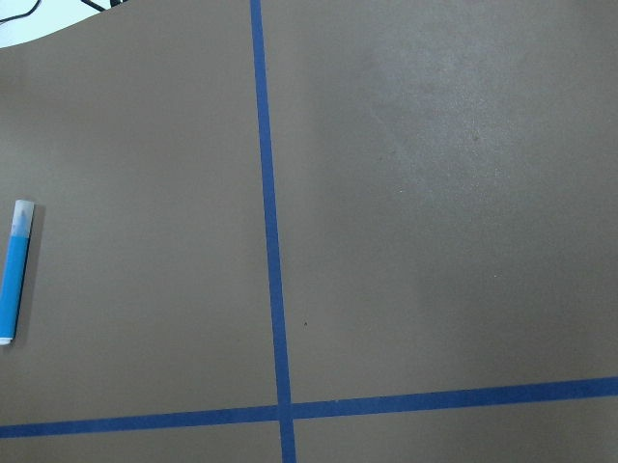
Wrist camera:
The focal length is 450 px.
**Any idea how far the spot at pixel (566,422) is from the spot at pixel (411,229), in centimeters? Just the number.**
14.5

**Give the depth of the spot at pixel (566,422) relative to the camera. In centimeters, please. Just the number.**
25.4

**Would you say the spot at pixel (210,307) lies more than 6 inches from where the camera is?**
Yes.

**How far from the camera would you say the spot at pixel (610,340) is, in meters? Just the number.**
0.256

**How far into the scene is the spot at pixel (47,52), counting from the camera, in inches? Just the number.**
18.9

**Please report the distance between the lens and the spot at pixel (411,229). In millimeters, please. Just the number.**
308

